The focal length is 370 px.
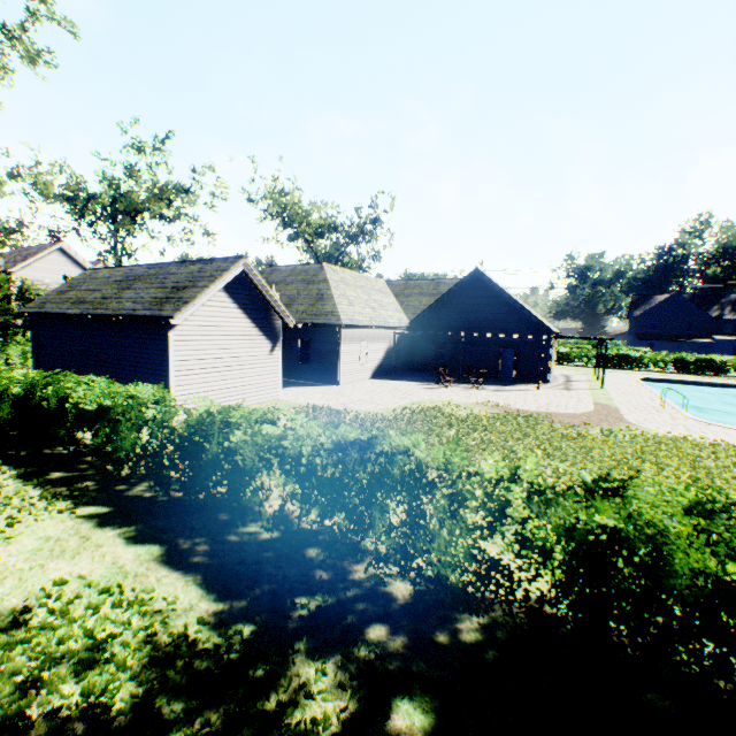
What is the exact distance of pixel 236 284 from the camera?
13.9 metres

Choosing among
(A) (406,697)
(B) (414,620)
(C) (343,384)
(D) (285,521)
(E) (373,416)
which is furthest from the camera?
(C) (343,384)

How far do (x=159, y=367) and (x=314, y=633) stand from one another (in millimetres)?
10805

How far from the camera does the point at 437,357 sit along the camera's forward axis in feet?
110

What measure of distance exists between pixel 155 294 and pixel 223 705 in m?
13.0

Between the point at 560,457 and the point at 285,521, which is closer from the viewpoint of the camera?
the point at 285,521

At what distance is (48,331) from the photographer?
626 inches

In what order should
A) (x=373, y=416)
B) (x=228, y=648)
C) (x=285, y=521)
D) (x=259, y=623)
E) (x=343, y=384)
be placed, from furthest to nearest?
(x=343, y=384)
(x=373, y=416)
(x=285, y=521)
(x=259, y=623)
(x=228, y=648)

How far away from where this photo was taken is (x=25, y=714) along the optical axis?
2.76 m

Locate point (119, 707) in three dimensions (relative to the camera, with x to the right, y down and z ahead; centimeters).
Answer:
(-206, 281, 304)

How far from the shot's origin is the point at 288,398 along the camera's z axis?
16.7 metres

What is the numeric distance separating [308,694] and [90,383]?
384 inches

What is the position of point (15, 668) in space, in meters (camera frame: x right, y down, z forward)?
(-3.05, 2.60, 3.18)

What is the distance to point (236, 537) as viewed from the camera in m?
5.70

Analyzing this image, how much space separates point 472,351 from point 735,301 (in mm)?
66009

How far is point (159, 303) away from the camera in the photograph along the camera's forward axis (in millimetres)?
12422

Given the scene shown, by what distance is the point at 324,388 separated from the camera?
19.8 metres

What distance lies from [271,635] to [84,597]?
228 cm

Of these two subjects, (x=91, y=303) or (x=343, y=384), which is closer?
(x=91, y=303)

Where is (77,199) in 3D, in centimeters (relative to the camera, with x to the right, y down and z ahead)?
(-2122, -1231, 2689)

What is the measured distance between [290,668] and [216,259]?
13.7m

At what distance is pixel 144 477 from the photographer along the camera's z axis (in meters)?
7.70

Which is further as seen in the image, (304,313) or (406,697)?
(304,313)
